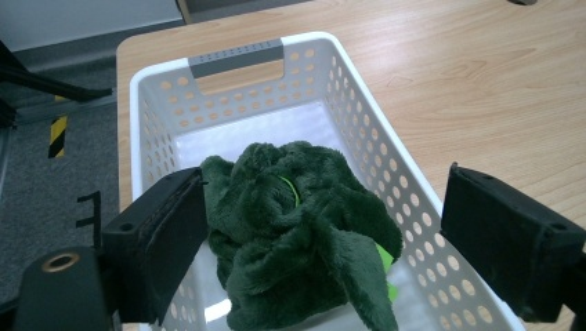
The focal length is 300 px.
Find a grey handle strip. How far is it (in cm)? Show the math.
Position in the image: (253, 54)
Opposite edges: (191, 68), (283, 47)
Span in the image = √((283 - 191)² + (68 - 47)²) = 94 px
Physical span ≈ 7.8 cm
Depth = focal length · physical span / span in the image = 300 · 7.8 / 94 = 24.9 cm
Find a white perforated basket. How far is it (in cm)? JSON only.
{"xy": [314, 106], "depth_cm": 31.0}
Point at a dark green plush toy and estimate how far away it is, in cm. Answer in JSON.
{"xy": [301, 226], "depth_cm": 15.7}
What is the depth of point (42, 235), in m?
0.881
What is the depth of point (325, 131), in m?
0.294
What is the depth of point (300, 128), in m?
0.297
